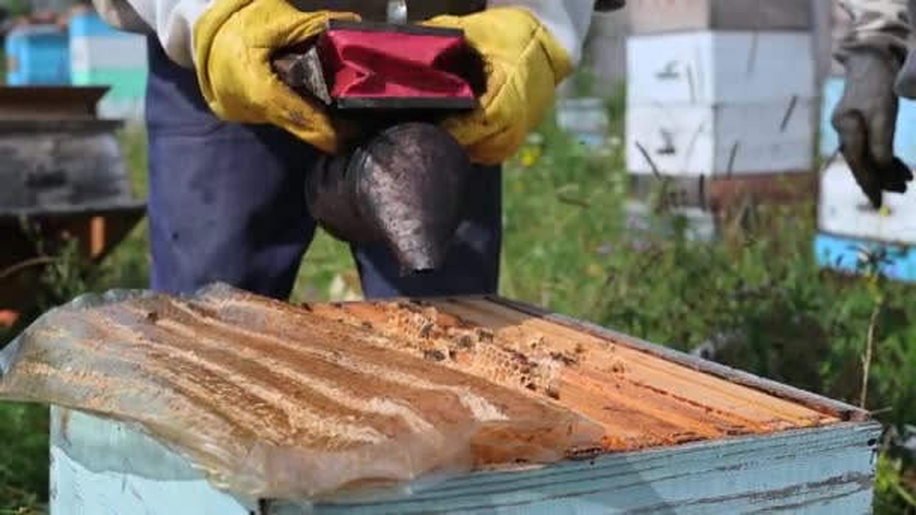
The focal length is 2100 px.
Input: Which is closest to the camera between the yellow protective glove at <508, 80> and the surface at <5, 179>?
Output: the yellow protective glove at <508, 80>
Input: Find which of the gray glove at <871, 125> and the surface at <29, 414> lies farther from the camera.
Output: the surface at <29, 414>
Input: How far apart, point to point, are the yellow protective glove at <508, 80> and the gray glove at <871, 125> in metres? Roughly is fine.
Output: 0.7 m
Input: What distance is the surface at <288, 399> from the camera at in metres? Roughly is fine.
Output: 2.2 m
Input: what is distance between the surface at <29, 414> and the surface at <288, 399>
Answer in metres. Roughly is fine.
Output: 1.5 m
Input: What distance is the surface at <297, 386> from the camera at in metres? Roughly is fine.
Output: 2.2 m
